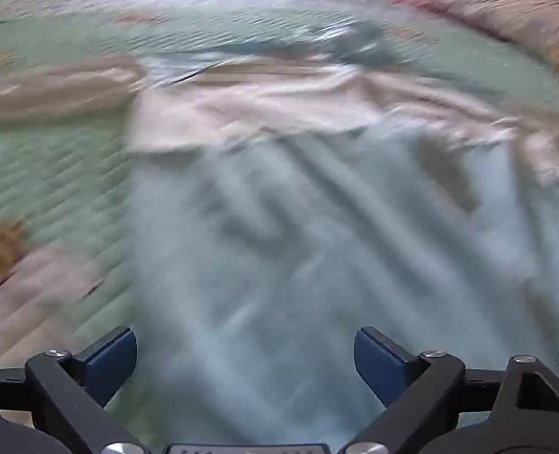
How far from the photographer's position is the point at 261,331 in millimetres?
177

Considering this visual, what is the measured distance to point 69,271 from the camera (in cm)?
19.0

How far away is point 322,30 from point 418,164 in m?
0.504

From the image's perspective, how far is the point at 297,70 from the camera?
0.460m

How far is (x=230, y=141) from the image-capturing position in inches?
11.92

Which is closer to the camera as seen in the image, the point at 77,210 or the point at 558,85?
the point at 77,210

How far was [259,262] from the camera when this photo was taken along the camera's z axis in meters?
0.210

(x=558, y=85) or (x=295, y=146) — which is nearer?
(x=295, y=146)

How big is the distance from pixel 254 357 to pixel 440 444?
11.3 cm

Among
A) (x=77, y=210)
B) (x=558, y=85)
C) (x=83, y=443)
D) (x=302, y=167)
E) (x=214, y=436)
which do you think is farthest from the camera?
(x=558, y=85)

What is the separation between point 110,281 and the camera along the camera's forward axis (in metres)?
0.189

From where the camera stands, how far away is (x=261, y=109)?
1.167 feet

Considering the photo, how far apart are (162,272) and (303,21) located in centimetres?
71.7

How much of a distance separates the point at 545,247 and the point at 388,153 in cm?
14.2

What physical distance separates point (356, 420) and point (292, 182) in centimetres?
16.0

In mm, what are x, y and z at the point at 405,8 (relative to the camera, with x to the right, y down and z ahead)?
(463, -783, 1299)

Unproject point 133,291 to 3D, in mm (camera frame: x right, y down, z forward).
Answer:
(-68, 30, 185)

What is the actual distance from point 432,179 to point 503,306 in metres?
0.127

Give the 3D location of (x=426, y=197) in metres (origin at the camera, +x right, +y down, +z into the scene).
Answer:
(0.102, -0.020, 0.276)

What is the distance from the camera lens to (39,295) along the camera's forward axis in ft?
0.570

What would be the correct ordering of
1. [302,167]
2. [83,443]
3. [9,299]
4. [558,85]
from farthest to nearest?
[558,85] > [302,167] > [9,299] > [83,443]

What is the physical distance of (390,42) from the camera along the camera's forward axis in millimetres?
716
